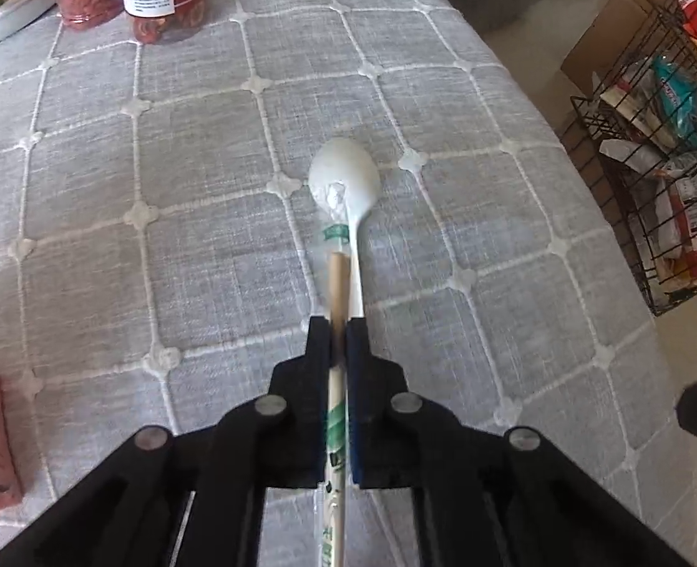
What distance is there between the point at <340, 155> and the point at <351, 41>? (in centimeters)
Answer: 11.1 centimeters
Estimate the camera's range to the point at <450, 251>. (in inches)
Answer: 7.4 inches
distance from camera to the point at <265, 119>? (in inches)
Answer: 7.5 inches
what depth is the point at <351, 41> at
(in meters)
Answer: 0.218 meters
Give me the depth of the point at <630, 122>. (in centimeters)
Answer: 33.4 centimeters
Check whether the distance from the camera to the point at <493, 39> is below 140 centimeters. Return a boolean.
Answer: True
